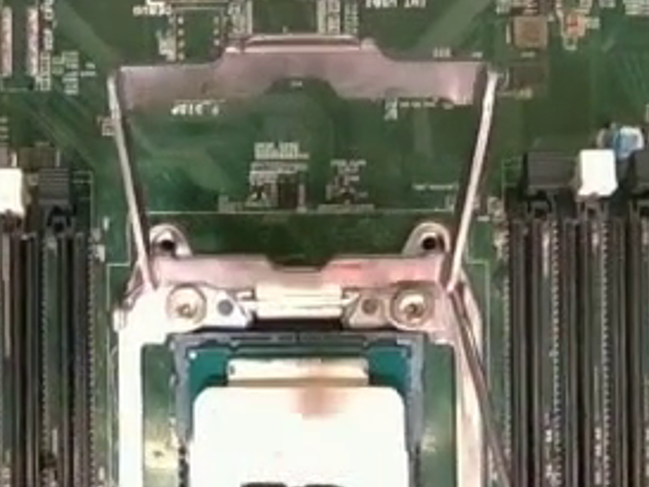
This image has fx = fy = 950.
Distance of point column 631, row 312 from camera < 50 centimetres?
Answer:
Yep.
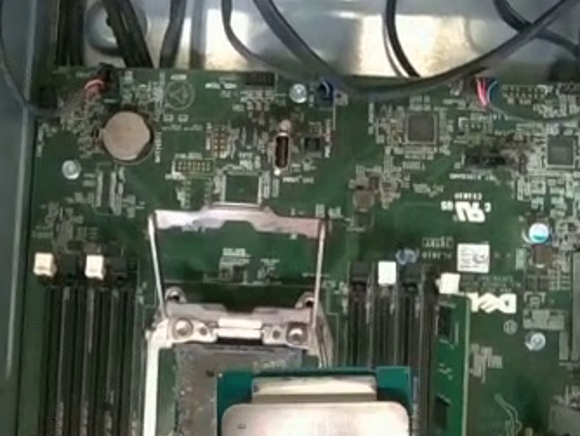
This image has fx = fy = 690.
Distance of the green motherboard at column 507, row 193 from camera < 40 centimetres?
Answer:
Yep.
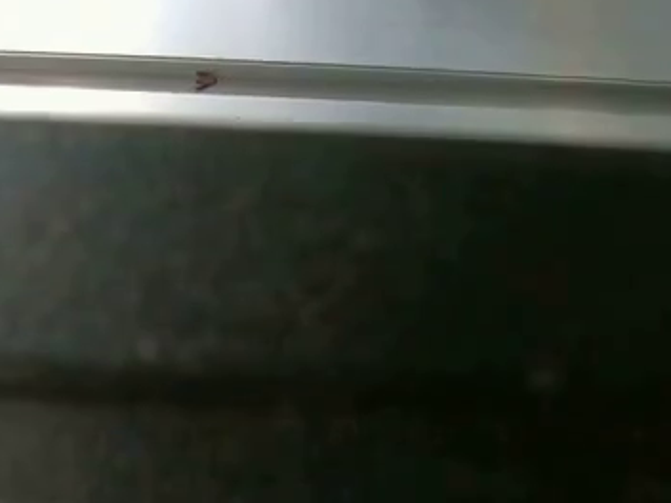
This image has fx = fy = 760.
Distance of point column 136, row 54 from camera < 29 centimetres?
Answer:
Yep.
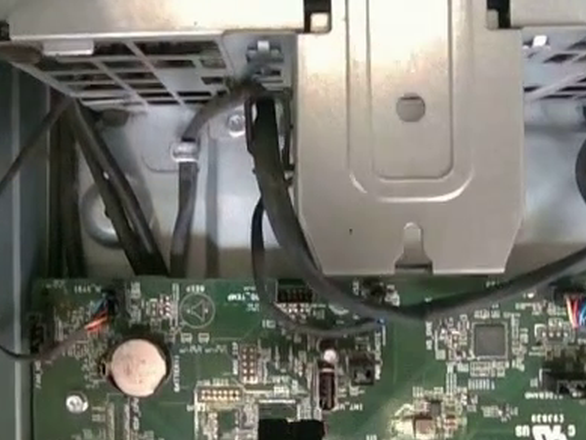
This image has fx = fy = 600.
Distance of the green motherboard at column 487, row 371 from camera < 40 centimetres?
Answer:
Yep.
